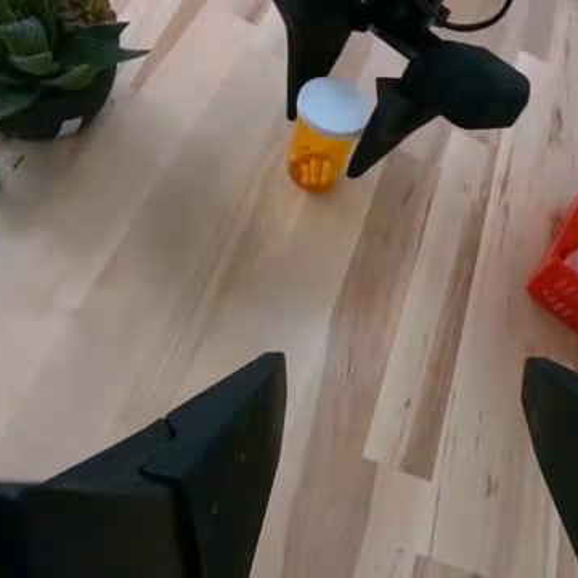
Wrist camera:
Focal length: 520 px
- to get to the plant @ <16, 56>, which way does the gripper go and how far on each axis
A) 16.9 centimetres right; 7.7 centimetres down; 15.9 centimetres forward
B) 16.9 centimetres left; 7.7 centimetres up; 15.9 centimetres forward
C) 16.9 centimetres left; 7.7 centimetres down; 15.9 centimetres forward
D) 16.9 centimetres right; 7.7 centimetres up; 15.9 centimetres forward
- B
